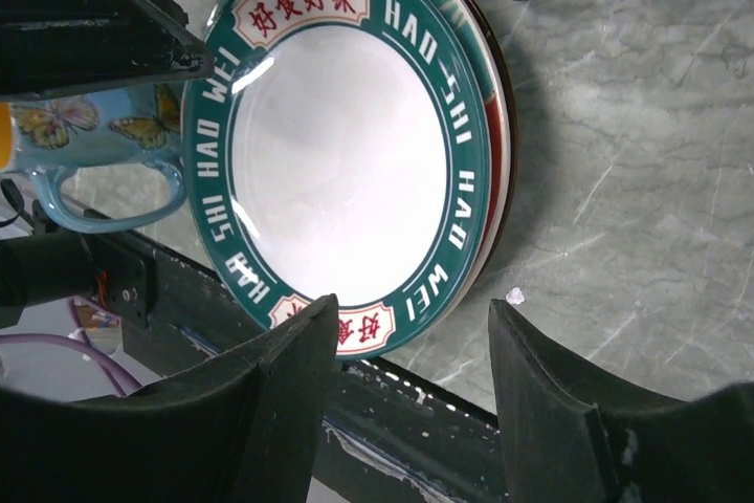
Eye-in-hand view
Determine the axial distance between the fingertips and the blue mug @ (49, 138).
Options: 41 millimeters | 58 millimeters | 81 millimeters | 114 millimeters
114 millimeters
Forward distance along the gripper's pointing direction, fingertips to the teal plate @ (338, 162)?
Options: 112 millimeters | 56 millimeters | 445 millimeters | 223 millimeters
112 millimeters
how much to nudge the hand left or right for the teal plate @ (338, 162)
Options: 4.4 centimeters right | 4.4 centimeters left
4.4 centimeters left
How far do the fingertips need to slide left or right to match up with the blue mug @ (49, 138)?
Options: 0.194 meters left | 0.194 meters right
0.194 meters left
